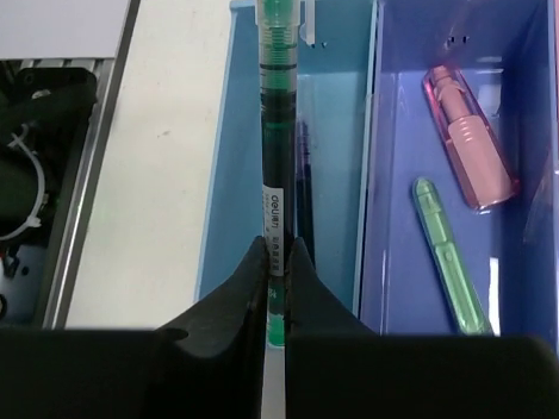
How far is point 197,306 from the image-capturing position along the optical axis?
9.3cm

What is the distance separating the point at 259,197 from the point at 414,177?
0.291 ft

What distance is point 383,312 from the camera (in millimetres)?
249

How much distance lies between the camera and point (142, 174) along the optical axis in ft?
1.051

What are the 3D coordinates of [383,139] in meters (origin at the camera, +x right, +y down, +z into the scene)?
(0.056, -0.038, 0.249)

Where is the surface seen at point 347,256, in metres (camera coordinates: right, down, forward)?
(0.038, 0.026, 0.262)

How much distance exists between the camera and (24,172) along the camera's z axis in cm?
30.8

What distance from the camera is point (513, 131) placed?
243mm

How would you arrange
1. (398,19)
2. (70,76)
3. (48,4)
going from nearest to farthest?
(398,19) < (70,76) < (48,4)

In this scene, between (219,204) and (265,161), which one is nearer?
(265,161)

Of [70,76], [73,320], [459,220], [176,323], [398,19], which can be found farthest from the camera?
[70,76]

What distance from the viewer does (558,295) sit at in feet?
0.542

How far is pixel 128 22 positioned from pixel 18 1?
115 millimetres

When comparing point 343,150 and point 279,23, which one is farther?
point 343,150

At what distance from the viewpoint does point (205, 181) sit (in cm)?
30.4

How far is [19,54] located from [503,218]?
375 millimetres

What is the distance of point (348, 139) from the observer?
0.274 m

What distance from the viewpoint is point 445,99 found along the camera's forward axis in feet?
0.822

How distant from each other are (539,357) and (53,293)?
1.093ft

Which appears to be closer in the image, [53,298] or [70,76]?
[53,298]

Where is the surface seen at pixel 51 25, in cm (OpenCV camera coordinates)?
(-18.0, -14.6, 37.0)

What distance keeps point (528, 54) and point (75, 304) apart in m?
0.308

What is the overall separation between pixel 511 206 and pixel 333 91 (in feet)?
0.401
